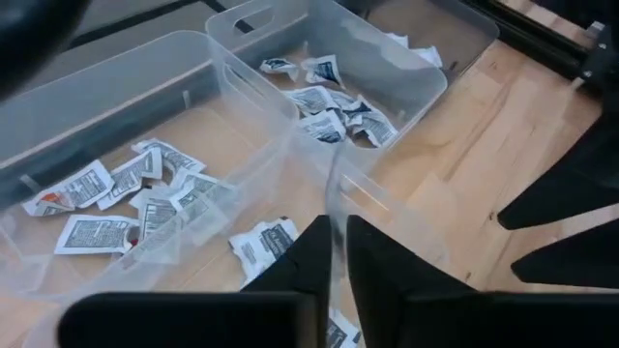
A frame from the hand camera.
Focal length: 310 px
TCP delta to the white printed paper packet at (93, 235): Left 174 mm / down 65 mm / forward 107 mm.
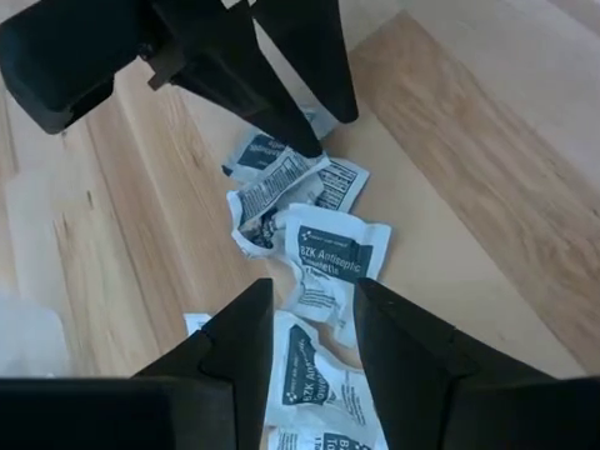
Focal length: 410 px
TCP delta to the white printed paper packet at (319, 393): Right 7 mm / down 69 mm / forward 41 mm.
